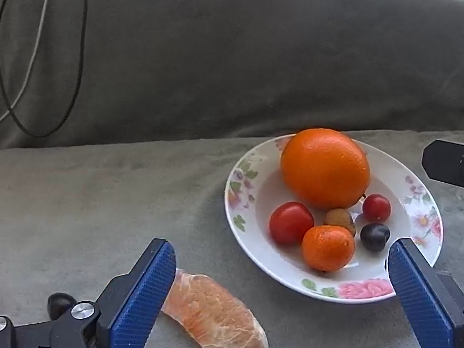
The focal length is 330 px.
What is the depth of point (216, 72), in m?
0.322
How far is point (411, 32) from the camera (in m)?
0.357
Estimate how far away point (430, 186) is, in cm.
33.5
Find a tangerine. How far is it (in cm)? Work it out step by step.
Location: (325, 169)
Opposite edges: (285, 145), (364, 191)
Apparent span = sqrt((364 - 285)^2 + (191 - 145)^2) = 91 px
Physical span: about 7.3 cm
Distance = focal length * physical span / apparent span = 330 * 7.3 / 91 = 26.5 cm
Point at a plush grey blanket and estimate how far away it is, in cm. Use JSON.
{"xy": [29, 222], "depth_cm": 21.2}
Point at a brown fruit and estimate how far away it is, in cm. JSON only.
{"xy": [337, 218], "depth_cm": 24.7}
